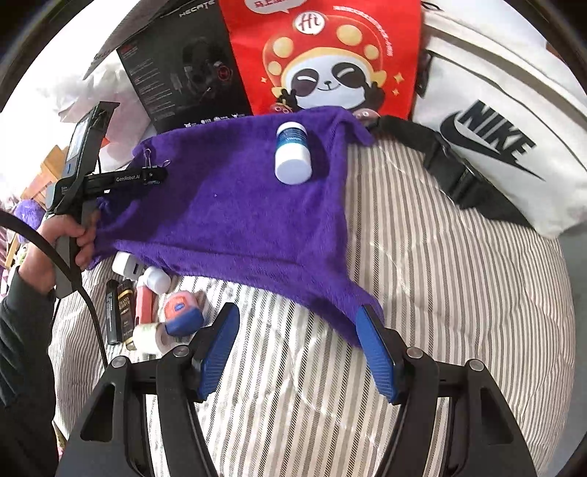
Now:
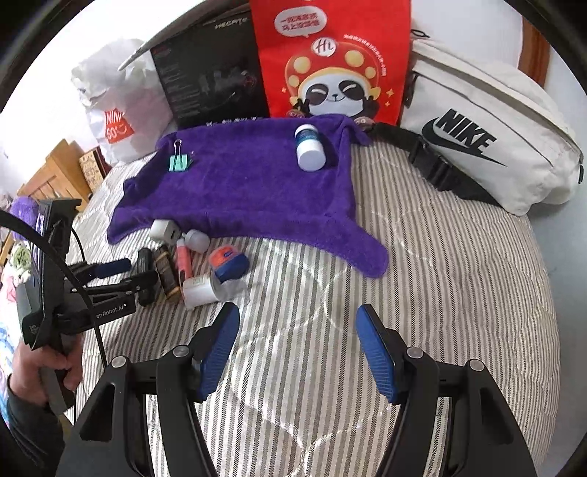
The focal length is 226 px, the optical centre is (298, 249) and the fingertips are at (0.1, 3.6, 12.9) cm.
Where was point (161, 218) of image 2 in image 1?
[122, 251]
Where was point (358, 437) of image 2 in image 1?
out of view
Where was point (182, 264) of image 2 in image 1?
[140, 308]
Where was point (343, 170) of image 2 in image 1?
[333, 184]
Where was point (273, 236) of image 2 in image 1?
[239, 280]
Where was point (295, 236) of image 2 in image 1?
[264, 281]
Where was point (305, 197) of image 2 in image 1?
[284, 223]
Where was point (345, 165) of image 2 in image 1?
[337, 176]
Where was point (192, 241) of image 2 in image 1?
[150, 282]
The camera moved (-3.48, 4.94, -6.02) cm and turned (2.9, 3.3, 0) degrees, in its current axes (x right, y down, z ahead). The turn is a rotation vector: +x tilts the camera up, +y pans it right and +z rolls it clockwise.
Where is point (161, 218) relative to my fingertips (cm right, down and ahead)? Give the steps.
Match in image 1: (122, 251)
Lens distortion: too large to triangulate
Estimated depth ≈ 24.5 cm
Right of the camera ≈ -17.3 cm
Down from the camera ≈ -3.8 cm
From the fingertips = (right, down, depth) − fingertips = (-17.3, -3.8, 24.5) − (0.1, 3.6, 12.9) = (-17.4, -7.4, 11.6) cm
Would the fingertips close on that exact spot? no
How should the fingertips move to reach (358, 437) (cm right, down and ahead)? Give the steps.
Match in image 1: out of view, so can't triangulate
Estimated depth ≈ 13.3 cm
Right of the camera ≈ 4.9 cm
Down from the camera ≈ 15.5 cm
From the fingertips = (right, down, depth) − fingertips = (4.9, 15.5, 13.3) − (0.1, 3.6, 12.9) = (4.8, 11.9, 0.4) cm
Would the fingertips close on that exact spot? no
